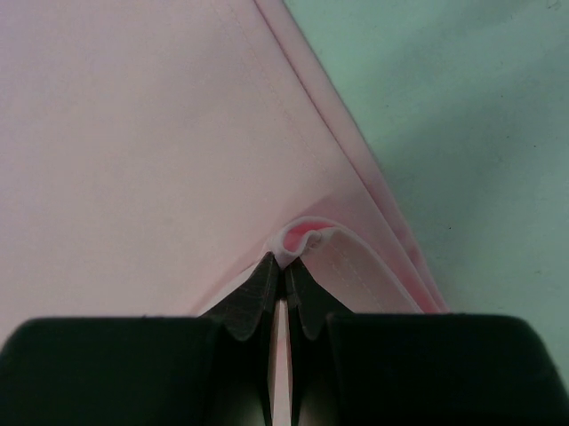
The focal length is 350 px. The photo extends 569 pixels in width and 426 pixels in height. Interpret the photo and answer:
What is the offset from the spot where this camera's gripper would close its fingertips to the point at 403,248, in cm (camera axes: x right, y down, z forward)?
(5.7, -0.2, 0.6)

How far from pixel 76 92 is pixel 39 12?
4.0 cm

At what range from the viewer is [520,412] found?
2.8cm

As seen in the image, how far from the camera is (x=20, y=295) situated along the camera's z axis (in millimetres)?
211

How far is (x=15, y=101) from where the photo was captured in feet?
0.593

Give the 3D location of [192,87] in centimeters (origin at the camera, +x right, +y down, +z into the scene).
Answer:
(-4.1, -5.7, 16.0)

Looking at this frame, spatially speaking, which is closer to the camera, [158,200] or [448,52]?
[448,52]

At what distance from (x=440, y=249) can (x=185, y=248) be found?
12.4 cm

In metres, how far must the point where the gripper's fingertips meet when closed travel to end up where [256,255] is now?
0.023

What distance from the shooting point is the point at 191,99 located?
162mm

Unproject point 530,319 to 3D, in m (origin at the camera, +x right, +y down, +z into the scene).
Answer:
(0.113, 0.049, 0.158)

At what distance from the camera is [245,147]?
0.523 ft

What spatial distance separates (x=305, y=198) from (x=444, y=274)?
0.239 ft

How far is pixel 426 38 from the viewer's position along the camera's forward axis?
14.0 cm

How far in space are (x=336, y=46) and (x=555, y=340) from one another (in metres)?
0.164

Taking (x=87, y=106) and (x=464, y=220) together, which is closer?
(x=464, y=220)

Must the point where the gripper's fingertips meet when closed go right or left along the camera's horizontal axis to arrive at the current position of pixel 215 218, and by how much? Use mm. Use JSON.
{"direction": "left", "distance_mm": 30}

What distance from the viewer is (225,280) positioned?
18.0 cm

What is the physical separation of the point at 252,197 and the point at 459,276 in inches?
4.01

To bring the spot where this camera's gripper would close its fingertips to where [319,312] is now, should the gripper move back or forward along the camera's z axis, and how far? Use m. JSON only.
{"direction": "back", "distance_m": 0.068}

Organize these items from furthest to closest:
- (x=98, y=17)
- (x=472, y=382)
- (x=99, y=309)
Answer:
1. (x=99, y=309)
2. (x=98, y=17)
3. (x=472, y=382)

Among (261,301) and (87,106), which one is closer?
(261,301)

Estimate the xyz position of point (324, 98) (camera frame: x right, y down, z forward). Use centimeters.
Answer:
(1.8, -4.8, 14.9)

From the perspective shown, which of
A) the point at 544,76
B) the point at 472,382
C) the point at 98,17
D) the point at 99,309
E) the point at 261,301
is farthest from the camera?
the point at 99,309

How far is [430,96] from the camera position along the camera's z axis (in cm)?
14.5

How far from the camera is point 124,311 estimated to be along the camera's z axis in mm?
198

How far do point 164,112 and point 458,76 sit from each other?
13.0cm
